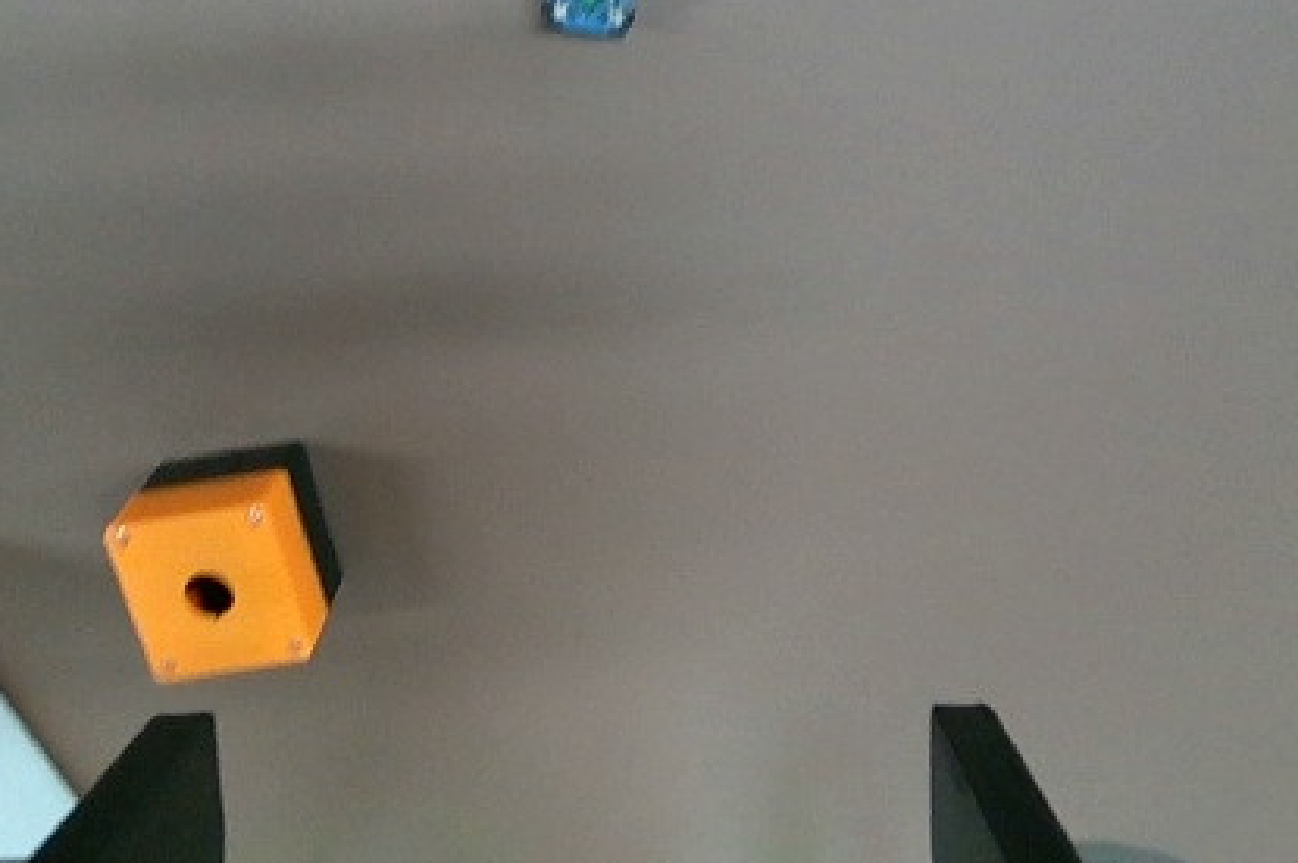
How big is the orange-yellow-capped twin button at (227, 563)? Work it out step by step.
True size ≈ 9.1 cm
Opposite edges: (119, 582), (332, 546)
Size in pixels = √((332 - 119)² + (582 - 546)²) = 216 px
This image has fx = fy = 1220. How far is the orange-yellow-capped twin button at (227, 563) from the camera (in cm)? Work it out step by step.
Distance from the camera = focal length × true size / size in pixels = 1220 × 9.1 / 216 = 51.4 cm
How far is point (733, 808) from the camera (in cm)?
63.3
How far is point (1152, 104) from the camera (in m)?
0.51
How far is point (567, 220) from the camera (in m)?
0.53
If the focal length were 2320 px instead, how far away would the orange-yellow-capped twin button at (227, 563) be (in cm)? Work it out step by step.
Distance from the camera = focal length × true size / size in pixels = 2320 × 9.1 / 216 = 97.7 cm
